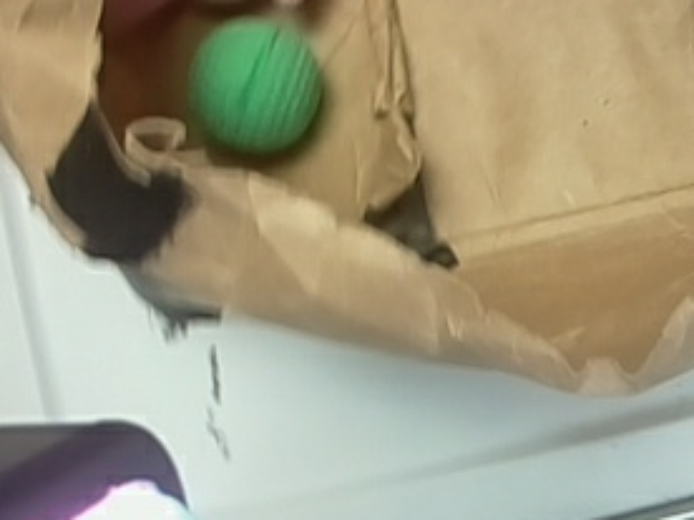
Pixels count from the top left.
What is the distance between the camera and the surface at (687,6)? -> 0.25 m
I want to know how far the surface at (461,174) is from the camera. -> 0.27 m
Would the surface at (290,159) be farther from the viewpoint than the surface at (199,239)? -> Yes
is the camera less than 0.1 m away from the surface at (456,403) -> No
